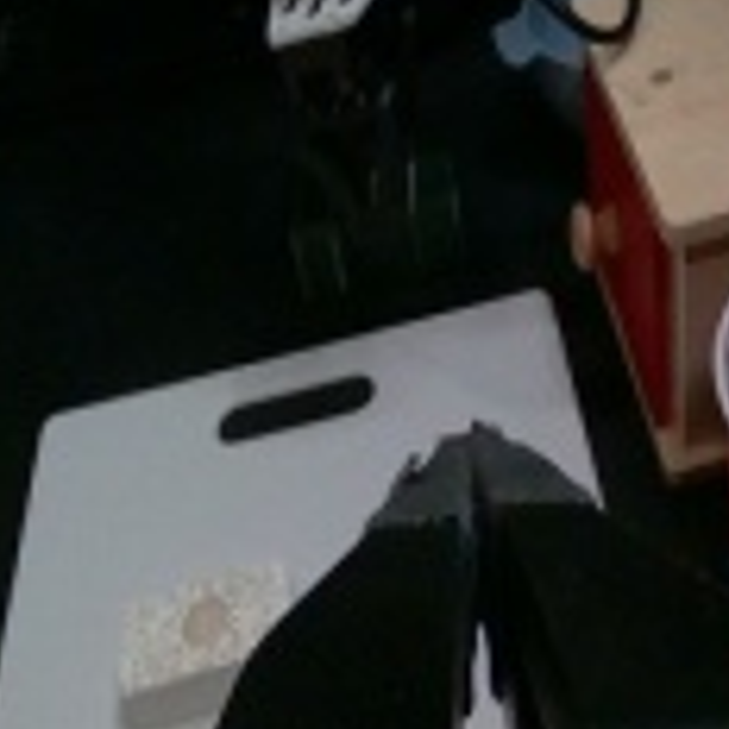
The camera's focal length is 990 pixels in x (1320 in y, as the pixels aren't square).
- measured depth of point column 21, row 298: 67.4 cm.
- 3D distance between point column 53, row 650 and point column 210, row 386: 14.5 cm.
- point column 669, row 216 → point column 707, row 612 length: 31.3 cm.
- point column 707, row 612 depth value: 8.9 cm.
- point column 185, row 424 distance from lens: 55.8 cm.
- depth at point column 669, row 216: 38.3 cm.
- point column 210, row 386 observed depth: 57.4 cm.
